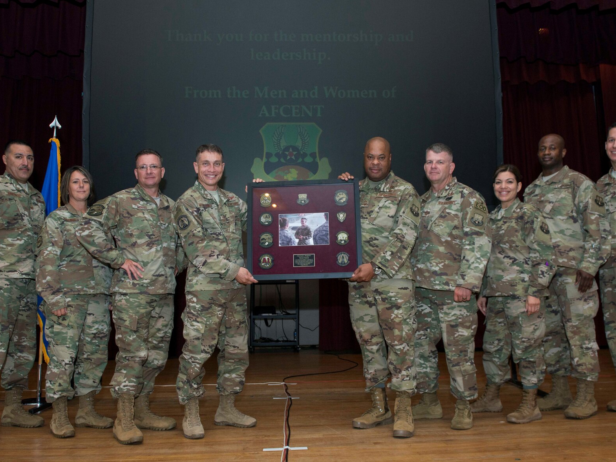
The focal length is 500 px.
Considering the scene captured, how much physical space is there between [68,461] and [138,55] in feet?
10.6

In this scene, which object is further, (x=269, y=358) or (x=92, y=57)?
(x=269, y=358)

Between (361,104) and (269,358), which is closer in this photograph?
(361,104)

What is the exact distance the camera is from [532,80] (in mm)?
6504

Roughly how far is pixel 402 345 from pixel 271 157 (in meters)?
2.10

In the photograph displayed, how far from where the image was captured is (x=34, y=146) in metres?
6.24

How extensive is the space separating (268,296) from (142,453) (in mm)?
4575

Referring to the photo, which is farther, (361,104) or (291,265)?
(361,104)

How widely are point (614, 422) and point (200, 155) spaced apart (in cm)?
317

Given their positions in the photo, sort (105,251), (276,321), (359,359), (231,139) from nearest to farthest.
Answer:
1. (105,251)
2. (231,139)
3. (359,359)
4. (276,321)

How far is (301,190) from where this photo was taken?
319 cm

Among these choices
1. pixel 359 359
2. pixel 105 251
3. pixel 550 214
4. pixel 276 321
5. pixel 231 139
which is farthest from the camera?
pixel 276 321

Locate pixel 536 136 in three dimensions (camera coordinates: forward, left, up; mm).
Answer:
(6726, -3047, 1257)

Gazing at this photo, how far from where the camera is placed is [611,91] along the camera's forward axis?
654cm

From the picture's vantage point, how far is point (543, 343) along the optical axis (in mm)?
3639

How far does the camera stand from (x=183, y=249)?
321 centimetres

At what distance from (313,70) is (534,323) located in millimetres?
2723

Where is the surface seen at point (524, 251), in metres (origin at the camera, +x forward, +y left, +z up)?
(3.36, -1.44, -0.14)

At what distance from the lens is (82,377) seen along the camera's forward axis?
3.22 m

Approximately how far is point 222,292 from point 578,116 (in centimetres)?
590

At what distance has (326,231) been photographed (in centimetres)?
315

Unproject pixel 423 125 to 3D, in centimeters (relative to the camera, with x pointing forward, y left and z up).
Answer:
(446, -103, 94)

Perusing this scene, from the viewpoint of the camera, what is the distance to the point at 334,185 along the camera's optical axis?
3183 mm
